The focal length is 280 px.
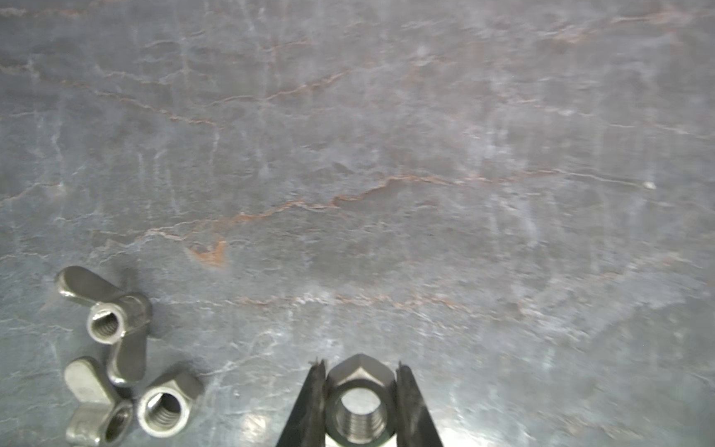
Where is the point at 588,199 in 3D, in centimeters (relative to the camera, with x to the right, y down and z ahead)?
(13.0, -1.3, 15.4)

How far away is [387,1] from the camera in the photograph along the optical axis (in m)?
0.149

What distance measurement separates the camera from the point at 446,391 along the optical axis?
150mm

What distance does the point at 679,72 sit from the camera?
0.513 ft

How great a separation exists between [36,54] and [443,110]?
0.210 meters

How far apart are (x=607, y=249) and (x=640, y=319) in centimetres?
4.2

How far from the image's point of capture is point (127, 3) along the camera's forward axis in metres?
0.143

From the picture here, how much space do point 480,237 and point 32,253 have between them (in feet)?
0.757

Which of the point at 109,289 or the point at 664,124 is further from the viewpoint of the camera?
the point at 664,124

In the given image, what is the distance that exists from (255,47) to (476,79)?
0.395ft

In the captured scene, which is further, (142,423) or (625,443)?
(625,443)

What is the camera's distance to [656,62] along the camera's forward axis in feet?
0.511

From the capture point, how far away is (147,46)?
0.471ft

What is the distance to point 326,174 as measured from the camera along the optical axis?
0.484 ft

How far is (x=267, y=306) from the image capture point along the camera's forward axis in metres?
0.146

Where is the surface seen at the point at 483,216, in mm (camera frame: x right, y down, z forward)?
(69, -4, 151)
